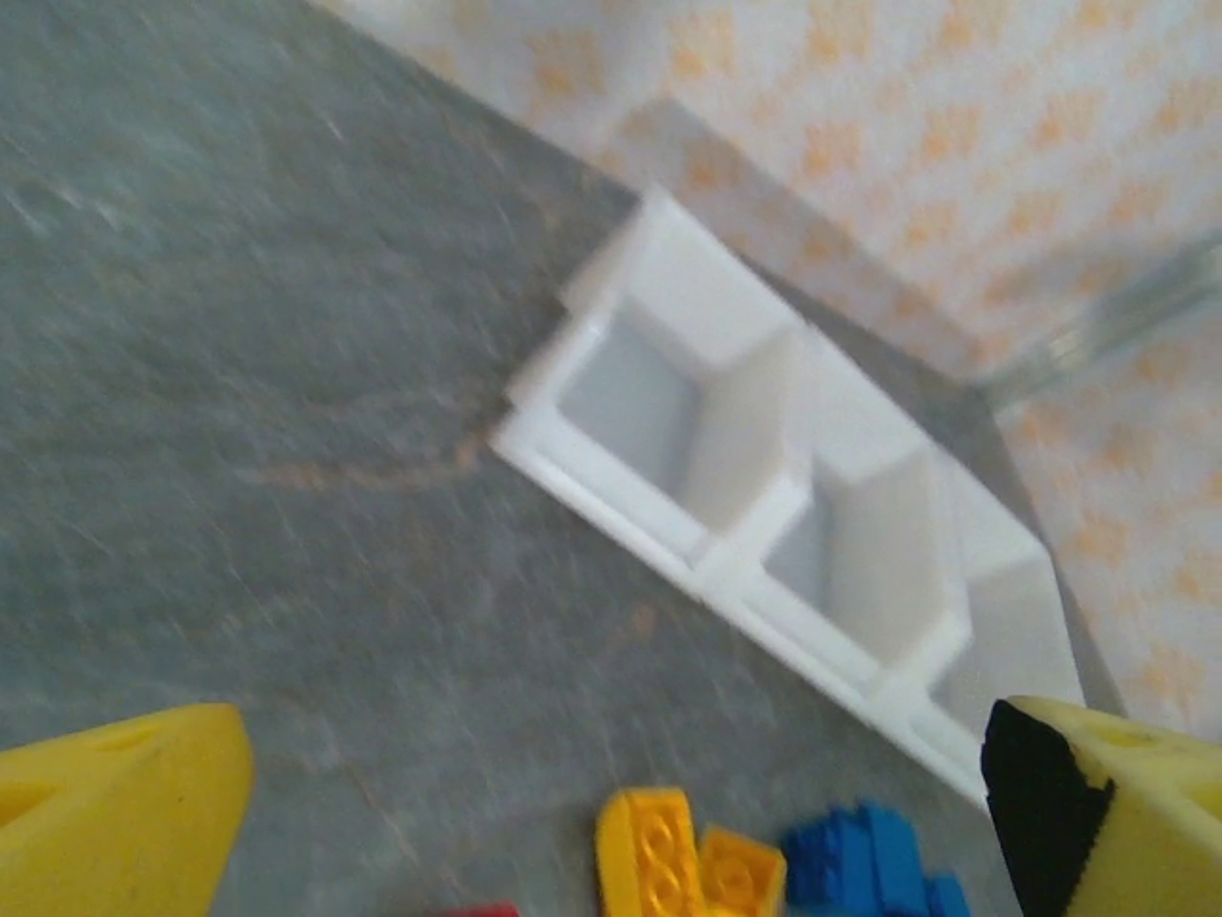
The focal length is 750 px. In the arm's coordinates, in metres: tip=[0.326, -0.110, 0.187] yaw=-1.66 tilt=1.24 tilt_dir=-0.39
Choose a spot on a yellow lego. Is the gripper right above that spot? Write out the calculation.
Yellow lego: pixel (646, 839)
Where the gripper would land: (204, 905)
Offset right in the picture ≈ 0.143 m
Offset up in the picture ≈ 0.033 m
Picture right, in the arm's axes = (cos(yaw), sin(yaw)) = (cos(-1.66), sin(-1.66)) = (-0.089, -0.996)
Picture up, in the arm's axes = (-sin(yaw), cos(yaw)) = (0.996, -0.089)
Move = offset right × picture right + offset up × picture up = 0.143 × (-0.089, -0.996) + 0.033 × (0.996, -0.089) = (0.020, -0.145) m
New position = tip + move = (0.326, -0.110) + (0.020, -0.145) = (0.346, -0.255) m
Distance to move = √(0.020² + (-0.145)²) = 0.146 m
Lined up (within 0.02 m)? 0.146 ≥ 0.02, so no
